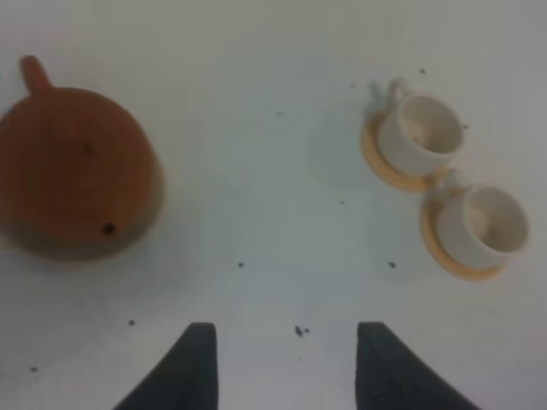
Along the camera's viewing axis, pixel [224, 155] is 37.0 centimetres out.
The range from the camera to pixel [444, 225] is 38.6 centimetres.
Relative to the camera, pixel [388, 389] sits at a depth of 9.5 centimetres.
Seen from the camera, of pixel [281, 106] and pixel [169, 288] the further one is pixel [281, 106].
